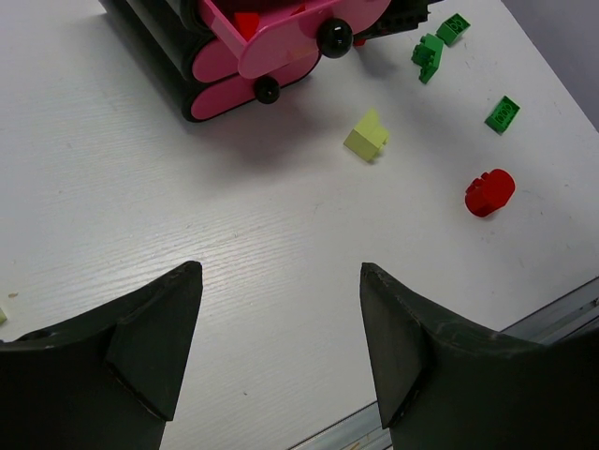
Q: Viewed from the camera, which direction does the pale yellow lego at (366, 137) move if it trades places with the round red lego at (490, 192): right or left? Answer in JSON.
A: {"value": "right"}
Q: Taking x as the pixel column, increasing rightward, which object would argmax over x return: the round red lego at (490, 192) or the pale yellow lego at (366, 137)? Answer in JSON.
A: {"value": "the round red lego"}
